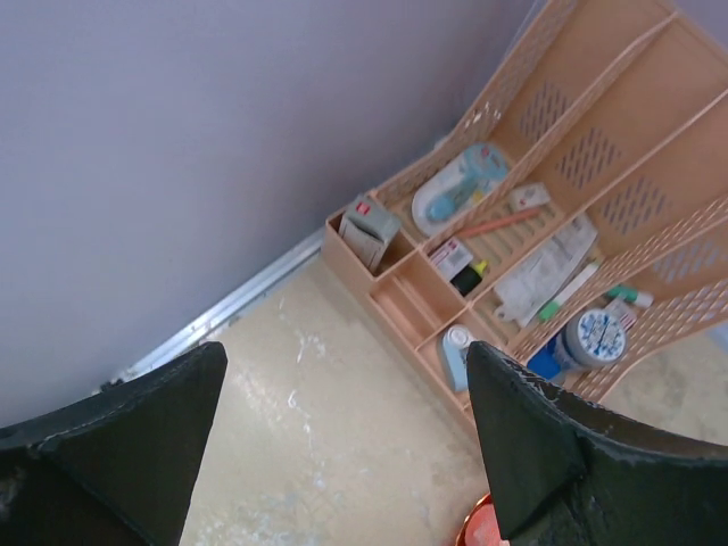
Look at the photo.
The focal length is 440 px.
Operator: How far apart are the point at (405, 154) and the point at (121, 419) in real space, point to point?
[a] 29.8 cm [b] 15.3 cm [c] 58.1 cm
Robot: [c] 58.1 cm
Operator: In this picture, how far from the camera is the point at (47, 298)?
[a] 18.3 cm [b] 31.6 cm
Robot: [b] 31.6 cm
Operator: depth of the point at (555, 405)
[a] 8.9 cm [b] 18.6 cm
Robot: [a] 8.9 cm
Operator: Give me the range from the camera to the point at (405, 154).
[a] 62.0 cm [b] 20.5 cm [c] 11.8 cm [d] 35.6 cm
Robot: [a] 62.0 cm
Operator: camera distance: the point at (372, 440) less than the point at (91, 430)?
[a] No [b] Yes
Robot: [a] No
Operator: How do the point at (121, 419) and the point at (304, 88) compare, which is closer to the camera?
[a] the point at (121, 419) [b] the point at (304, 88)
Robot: [a] the point at (121, 419)
